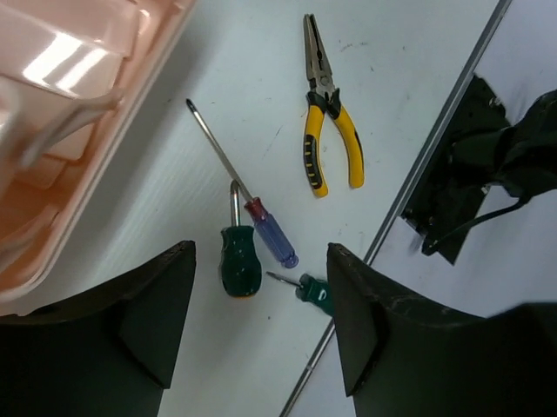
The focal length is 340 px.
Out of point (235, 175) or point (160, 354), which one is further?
point (235, 175)

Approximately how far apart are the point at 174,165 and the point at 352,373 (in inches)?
8.58

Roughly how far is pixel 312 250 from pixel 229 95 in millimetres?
164

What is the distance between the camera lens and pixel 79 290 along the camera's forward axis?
0.831ft

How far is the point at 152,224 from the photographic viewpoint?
0.271 m

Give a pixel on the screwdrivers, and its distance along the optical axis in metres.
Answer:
[239, 261], 0.281 metres

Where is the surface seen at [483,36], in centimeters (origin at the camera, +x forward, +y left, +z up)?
(41.6, -26.1, 21.6)

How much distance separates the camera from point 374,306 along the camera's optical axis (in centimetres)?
8.0

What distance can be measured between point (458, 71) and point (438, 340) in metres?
0.446

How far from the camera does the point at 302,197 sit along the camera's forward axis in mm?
327

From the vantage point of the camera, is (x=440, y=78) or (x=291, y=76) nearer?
(x=291, y=76)

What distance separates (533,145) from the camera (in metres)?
0.293

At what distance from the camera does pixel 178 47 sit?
0.881 ft

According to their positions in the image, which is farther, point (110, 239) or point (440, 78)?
point (440, 78)

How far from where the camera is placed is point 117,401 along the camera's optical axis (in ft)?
0.263

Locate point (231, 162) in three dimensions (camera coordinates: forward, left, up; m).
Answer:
(0.295, 0.035, 0.042)

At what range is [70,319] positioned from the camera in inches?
2.57

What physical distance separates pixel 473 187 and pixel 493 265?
142mm
